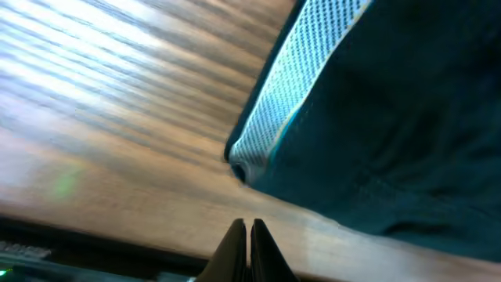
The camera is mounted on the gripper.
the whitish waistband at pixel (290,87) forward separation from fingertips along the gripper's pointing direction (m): 0.031
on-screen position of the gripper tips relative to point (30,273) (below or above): above
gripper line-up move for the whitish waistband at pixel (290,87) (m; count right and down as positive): [+0.017, -0.047]
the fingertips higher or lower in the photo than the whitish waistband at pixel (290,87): lower
